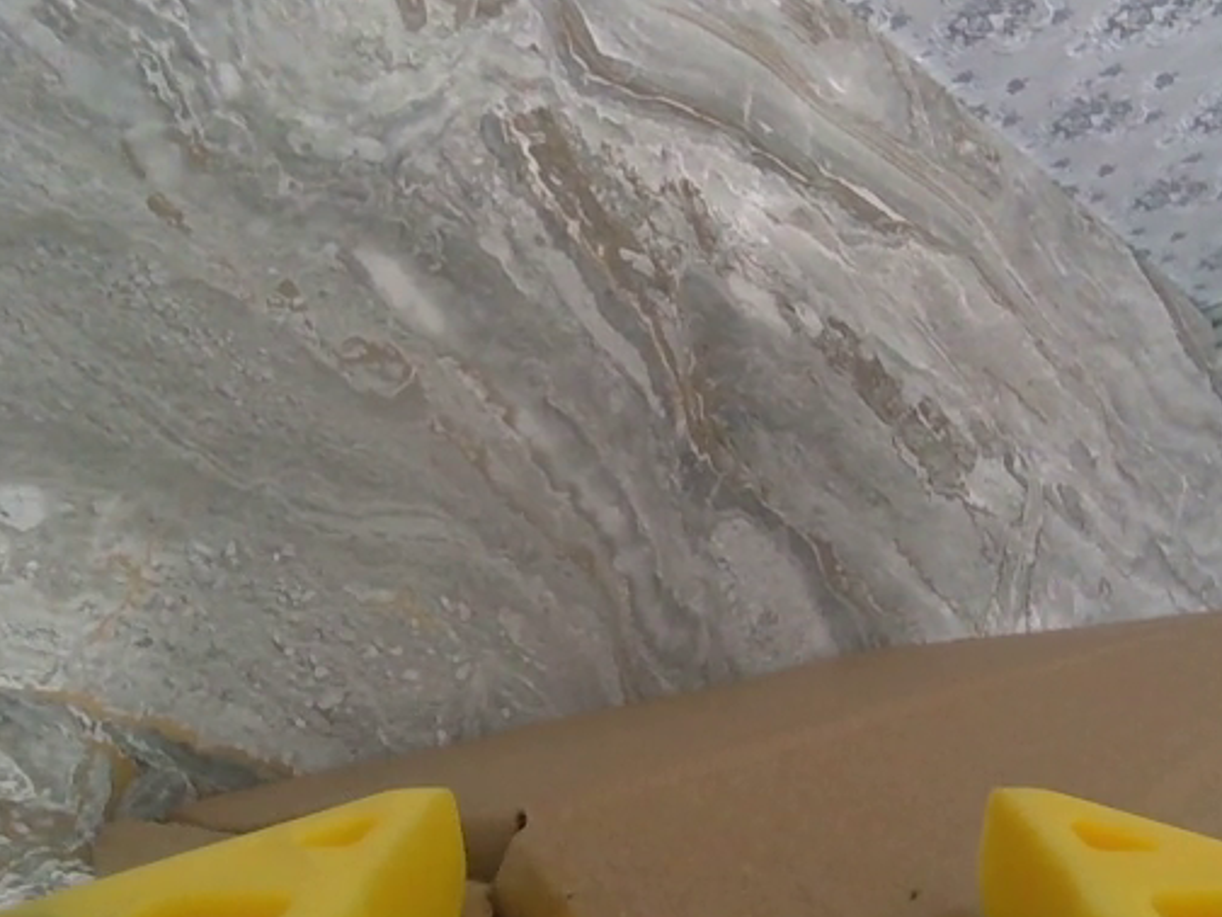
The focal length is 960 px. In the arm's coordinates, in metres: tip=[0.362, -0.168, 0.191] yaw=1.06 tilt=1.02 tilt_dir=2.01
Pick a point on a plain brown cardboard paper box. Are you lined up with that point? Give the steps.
Plain brown cardboard paper box: at (738, 881)
Going straight down, the gripper lands at: (624, 838)
Gap right in the picture ≈ 0.010 m
Gap up in the picture ≈ -0.005 m
Picture right, in the arm's axes = (cos(yaw), sin(yaw)) = (cos(1.06), sin(1.06)) = (0.489, 0.872)
Picture up, in the arm's axes = (-sin(yaw), cos(yaw)) = (-0.872, 0.489)
Move = gap right × picture right + gap up × picture up = 0.010 × (0.489, 0.872) + (-0.005) × (-0.872, 0.489) = (0.009, 0.006) m
Goal = tip + move = (0.362, -0.168) + (0.009, 0.006) = (0.371, -0.162) m
Distance to move = √(0.009² + 0.006²) = 0.011 m
Lined up (within 0.02 m)? 0.011 < 0.02, so yes
